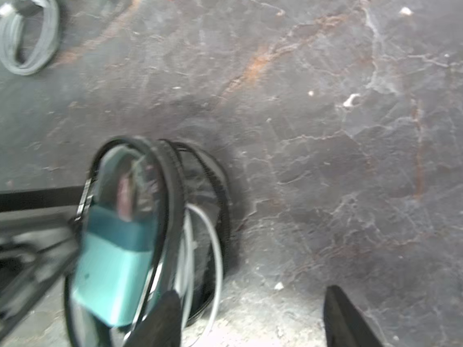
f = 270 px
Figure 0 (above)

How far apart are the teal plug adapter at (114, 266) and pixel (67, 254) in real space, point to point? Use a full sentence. The segment joining the teal plug adapter at (114, 266) and pixel (67, 254) has a length of 0.020 m.
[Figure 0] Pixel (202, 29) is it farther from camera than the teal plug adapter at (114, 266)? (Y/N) Y
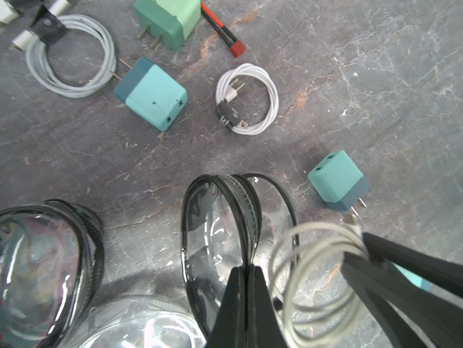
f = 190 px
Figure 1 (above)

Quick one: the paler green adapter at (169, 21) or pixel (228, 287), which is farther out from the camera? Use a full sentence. Of pixel (228, 287) and the paler green adapter at (169, 21), the more remote from the camera is the paler green adapter at (169, 21).
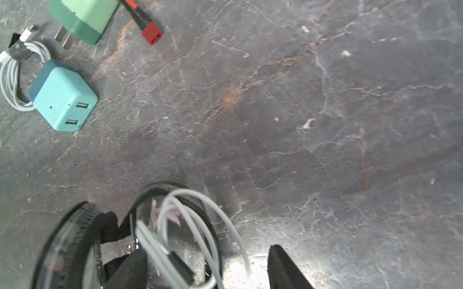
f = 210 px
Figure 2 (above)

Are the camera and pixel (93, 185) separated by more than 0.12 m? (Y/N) Y
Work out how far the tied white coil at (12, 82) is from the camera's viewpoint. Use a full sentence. The tied white coil at (12, 82) has a depth from the camera of 0.197 m.
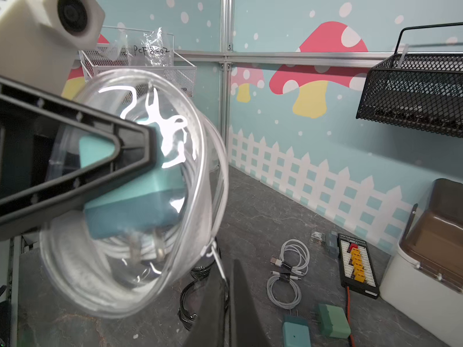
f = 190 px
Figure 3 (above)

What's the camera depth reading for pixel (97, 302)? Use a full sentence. From where the picture was taken, pixel (97, 302) is about 0.088 m away.
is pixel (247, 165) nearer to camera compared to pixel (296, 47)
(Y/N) N
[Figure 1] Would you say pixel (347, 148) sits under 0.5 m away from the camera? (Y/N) Y
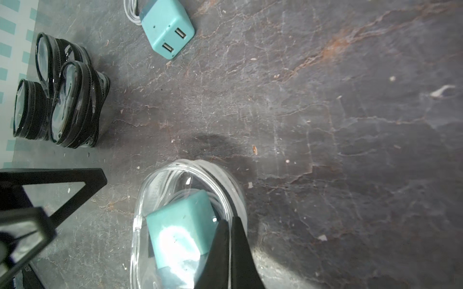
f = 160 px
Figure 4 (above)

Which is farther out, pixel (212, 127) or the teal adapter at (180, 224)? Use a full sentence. Of the two, pixel (212, 127) and the teal adapter at (180, 224), the farther is pixel (212, 127).
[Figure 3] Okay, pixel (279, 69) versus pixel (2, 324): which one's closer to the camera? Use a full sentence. Of pixel (279, 69) and pixel (2, 324), the lower depth value goes to pixel (2, 324).
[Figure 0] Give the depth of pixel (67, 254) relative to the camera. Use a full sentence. Pixel (67, 254) has a depth from the camera of 0.105 m.
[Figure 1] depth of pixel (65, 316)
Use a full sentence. Along the camera's viewing axis, pixel (65, 316) is 0.148 m out.
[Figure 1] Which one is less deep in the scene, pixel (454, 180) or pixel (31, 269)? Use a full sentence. Of pixel (454, 180) and pixel (31, 269), the shallower in depth is pixel (31, 269).
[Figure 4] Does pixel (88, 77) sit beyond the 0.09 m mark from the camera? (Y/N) Y
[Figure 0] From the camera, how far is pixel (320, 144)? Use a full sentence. Pixel (320, 144) has a depth from the camera of 0.137 m.
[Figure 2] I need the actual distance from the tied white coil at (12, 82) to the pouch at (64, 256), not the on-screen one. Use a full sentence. A straight line from the tied white coil at (12, 82) to the pouch at (64, 256) would be 0.223 m long.
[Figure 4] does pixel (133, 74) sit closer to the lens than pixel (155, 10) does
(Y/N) N
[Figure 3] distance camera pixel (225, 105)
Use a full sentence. The estimated depth of pixel (225, 105) from the camera is 0.841 m.
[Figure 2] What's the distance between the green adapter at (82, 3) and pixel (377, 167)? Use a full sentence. The actual distance between the green adapter at (82, 3) and pixel (377, 167) is close to 0.239 m.
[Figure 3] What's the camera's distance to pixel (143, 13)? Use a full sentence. The camera sees pixel (143, 13) at a depth of 0.530 m.
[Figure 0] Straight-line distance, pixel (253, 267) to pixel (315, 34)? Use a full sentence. The segment joining pixel (253, 267) and pixel (315, 34) has a length of 0.122 m.
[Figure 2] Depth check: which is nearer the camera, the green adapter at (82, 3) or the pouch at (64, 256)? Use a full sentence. Comparing the green adapter at (82, 3) with the pouch at (64, 256), the nearer to the camera is the pouch.
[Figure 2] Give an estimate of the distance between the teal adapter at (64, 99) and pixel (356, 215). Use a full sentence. The estimated distance from pixel (356, 215) to the teal adapter at (64, 99) is 0.229 m.
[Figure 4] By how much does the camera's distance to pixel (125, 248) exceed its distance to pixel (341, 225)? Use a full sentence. The difference in camera distance, pixel (125, 248) minus pixel (341, 225), is 0.087 m.
